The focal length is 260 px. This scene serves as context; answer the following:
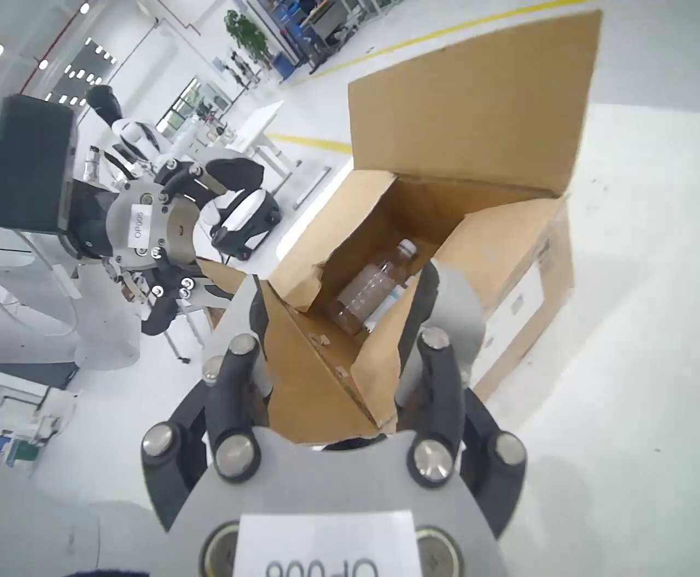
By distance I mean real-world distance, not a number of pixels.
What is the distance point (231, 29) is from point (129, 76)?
2459 mm

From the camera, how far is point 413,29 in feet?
8.933

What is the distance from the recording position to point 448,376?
74 millimetres

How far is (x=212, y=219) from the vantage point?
2.229m

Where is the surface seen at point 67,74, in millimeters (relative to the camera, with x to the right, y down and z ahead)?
(-5612, -4268, 4822)

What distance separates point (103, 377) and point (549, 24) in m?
4.845

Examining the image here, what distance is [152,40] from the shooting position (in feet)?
17.320

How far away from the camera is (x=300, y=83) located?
4835mm

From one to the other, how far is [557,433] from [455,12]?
3502 millimetres

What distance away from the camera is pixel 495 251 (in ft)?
0.698

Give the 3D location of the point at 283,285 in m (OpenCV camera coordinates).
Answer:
(-0.080, 0.010, 0.376)

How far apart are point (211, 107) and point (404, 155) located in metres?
7.489

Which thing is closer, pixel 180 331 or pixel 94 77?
pixel 180 331

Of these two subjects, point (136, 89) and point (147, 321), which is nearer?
point (147, 321)

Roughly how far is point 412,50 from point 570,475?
3.319 metres

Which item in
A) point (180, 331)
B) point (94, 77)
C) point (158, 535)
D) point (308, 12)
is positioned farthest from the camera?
point (94, 77)

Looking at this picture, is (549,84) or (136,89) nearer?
(549,84)

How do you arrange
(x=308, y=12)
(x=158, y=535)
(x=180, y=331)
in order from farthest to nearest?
(x=308, y=12) > (x=180, y=331) > (x=158, y=535)

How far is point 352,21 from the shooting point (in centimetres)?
435.5

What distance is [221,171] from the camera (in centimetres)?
21.0

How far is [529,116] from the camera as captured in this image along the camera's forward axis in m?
0.185

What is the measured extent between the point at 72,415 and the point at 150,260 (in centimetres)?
535.0

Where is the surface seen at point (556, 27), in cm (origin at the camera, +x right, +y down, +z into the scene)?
(14.1, -16.2, 14.5)
